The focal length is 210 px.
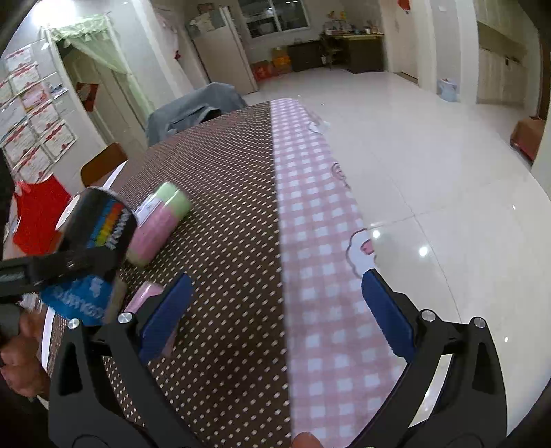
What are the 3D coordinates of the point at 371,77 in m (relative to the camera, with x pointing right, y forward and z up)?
(1.499, 2.644, 2.145)

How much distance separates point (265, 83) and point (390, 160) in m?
3.28

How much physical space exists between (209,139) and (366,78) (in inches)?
130.55

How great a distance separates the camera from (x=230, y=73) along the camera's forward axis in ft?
10.02

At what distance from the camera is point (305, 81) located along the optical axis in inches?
120.63

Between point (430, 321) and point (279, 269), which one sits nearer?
point (430, 321)

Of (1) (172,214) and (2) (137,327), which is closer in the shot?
(2) (137,327)

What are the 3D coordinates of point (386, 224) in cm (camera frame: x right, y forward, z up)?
(59.6, 105.1, -6.7)

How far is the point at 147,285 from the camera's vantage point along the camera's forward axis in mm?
187

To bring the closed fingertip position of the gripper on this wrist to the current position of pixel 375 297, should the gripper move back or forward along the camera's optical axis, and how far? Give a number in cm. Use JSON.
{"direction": "back", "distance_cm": 3.7}

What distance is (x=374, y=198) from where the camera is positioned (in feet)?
3.90

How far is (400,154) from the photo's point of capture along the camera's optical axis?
1.37 m

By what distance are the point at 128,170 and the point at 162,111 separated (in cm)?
39.2

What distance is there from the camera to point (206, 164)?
427 mm

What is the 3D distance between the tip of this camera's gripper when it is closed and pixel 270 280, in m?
0.10

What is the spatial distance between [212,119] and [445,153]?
167.7cm

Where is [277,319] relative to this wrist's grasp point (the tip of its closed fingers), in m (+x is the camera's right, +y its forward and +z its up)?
(0.000, 0.057, -0.067)

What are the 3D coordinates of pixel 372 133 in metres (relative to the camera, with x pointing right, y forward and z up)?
(0.827, 1.616, 0.679)

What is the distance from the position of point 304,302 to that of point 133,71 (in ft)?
8.47

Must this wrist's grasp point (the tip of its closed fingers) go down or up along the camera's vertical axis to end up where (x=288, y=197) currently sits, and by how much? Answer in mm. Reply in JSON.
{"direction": "up", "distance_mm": 57}

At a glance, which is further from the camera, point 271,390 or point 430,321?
point 271,390

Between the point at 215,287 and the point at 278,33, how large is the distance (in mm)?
5061

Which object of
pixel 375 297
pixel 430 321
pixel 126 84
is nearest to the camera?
pixel 430 321

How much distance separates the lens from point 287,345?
0.17 metres

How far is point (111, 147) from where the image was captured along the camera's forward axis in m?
0.79

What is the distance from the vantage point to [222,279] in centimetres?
23.4

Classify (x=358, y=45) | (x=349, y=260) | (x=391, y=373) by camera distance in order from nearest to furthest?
(x=391, y=373) < (x=349, y=260) < (x=358, y=45)
